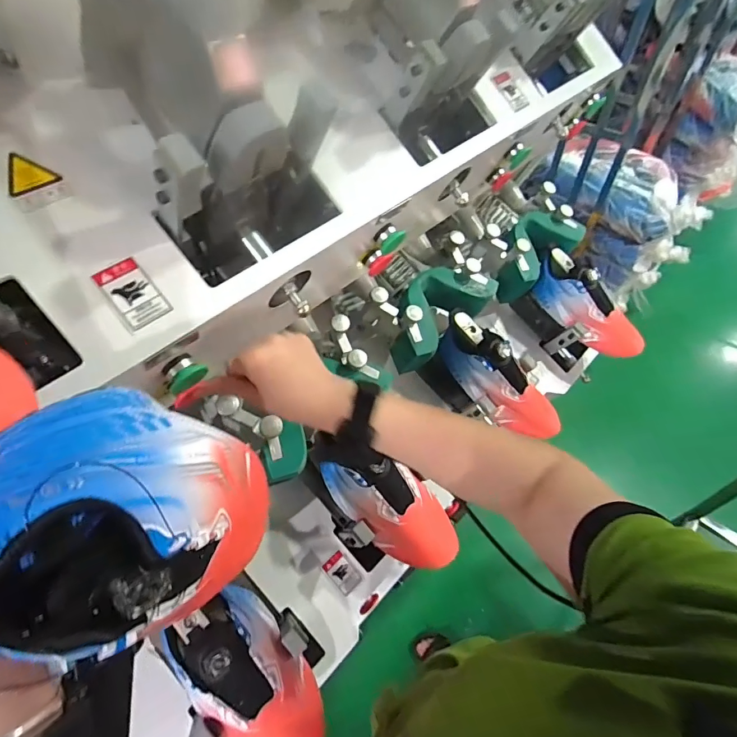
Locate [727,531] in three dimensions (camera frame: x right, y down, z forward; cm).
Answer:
(101.4, 46.1, 122.8)

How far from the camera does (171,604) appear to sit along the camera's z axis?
0.879 feet

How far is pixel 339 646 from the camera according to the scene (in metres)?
0.616

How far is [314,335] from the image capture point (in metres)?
0.673

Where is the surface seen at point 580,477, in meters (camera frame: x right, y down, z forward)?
(0.180, 0.092, 0.368)

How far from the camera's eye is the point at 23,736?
236mm

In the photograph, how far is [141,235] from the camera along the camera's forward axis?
373 millimetres

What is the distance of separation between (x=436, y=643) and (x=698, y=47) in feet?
6.407

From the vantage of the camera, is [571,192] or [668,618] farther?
[571,192]

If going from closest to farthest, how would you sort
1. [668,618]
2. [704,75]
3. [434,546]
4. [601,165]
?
[668,618]
[434,546]
[601,165]
[704,75]

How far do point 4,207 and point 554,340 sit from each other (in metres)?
0.857

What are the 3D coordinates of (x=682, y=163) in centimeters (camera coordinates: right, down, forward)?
(130.4, -85.0, 180.3)

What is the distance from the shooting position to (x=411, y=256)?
779mm

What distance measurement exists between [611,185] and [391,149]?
1173 millimetres

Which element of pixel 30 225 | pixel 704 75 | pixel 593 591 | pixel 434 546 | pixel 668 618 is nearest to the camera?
pixel 668 618

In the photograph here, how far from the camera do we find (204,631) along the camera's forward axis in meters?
0.465

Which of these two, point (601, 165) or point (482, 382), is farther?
point (601, 165)

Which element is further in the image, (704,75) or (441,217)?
(704,75)

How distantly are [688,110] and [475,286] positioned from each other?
1.572 m

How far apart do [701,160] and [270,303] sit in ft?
7.029

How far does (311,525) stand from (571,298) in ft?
2.035

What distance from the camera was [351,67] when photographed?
1.654 feet

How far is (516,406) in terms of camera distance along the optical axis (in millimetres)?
715
